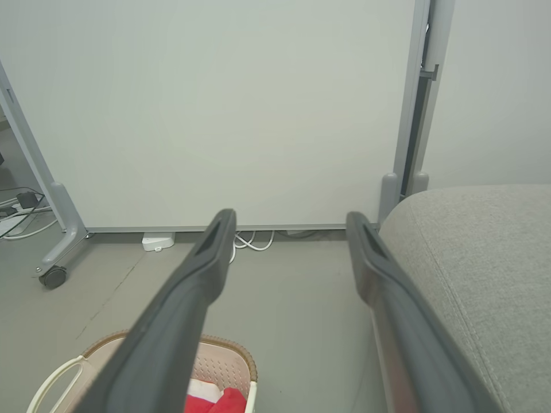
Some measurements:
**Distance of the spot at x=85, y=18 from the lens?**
About 61.3 centimetres from the camera.

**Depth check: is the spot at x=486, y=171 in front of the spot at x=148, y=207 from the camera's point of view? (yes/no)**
Yes

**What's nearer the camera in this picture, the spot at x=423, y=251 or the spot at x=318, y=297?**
It looks like the spot at x=423, y=251 is nearer.

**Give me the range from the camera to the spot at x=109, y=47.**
About 64.1 centimetres from the camera.

